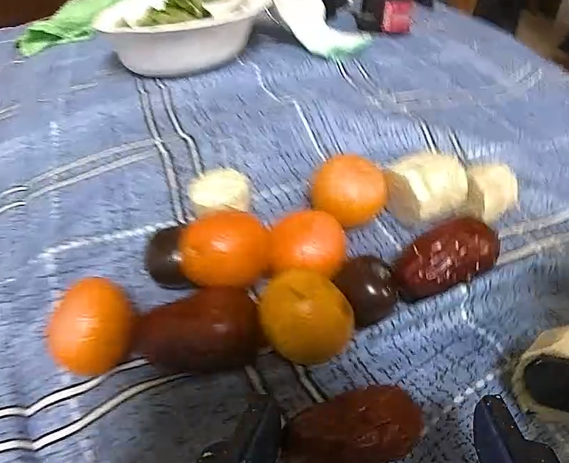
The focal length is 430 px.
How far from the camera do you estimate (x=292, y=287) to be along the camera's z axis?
0.139m

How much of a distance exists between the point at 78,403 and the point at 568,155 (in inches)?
13.18

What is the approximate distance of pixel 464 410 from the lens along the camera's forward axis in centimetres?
13.5

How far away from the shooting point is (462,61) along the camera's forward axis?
14.62 inches

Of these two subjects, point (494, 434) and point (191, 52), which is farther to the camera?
point (191, 52)

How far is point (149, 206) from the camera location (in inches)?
8.31

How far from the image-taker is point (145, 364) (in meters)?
0.153

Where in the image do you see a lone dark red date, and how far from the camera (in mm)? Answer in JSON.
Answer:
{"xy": [351, 439], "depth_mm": 112}

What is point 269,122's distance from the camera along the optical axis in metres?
0.260

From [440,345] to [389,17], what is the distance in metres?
0.374

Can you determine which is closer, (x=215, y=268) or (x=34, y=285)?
(x=215, y=268)

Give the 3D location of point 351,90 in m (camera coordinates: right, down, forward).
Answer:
(0.047, -0.108, 0.317)

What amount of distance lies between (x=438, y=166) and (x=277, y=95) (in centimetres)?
15.3

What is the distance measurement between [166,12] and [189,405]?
30.9cm

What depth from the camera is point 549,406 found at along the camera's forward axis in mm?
115

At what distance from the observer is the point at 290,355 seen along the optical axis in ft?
0.452

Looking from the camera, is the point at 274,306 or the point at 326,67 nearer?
the point at 274,306

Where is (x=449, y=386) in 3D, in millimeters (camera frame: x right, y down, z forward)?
(60, 57, 143)
